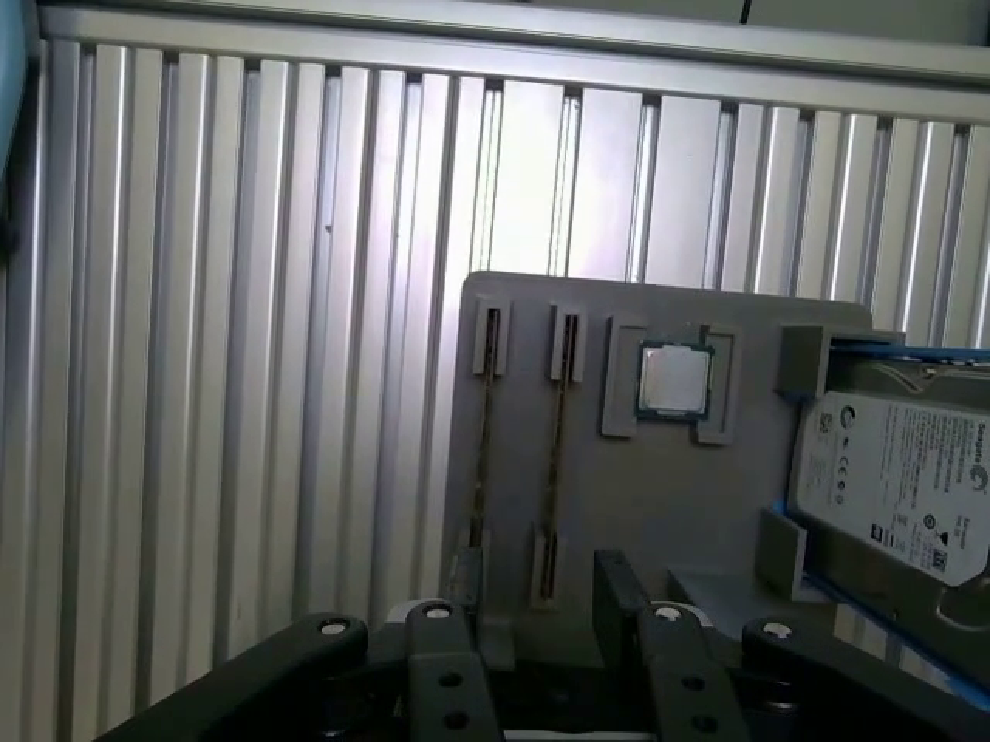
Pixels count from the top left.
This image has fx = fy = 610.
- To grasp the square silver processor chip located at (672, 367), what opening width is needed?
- 3.3 cm
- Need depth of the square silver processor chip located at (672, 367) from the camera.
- 29.2 cm
